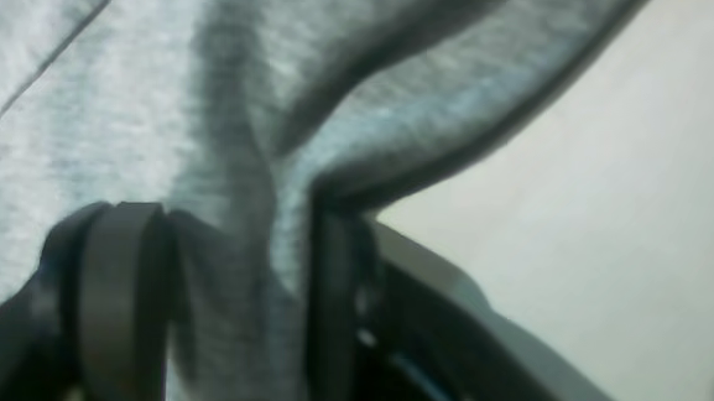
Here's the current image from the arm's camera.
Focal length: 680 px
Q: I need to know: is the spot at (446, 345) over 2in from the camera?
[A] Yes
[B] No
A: A
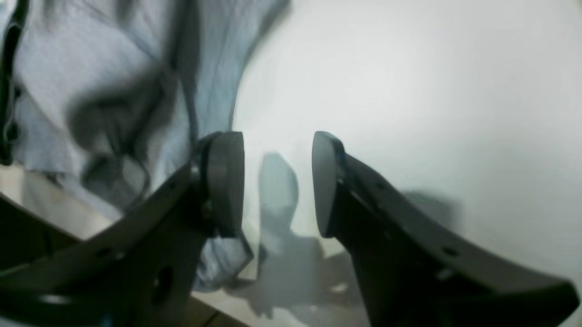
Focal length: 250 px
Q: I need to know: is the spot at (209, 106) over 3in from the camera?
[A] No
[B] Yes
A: B
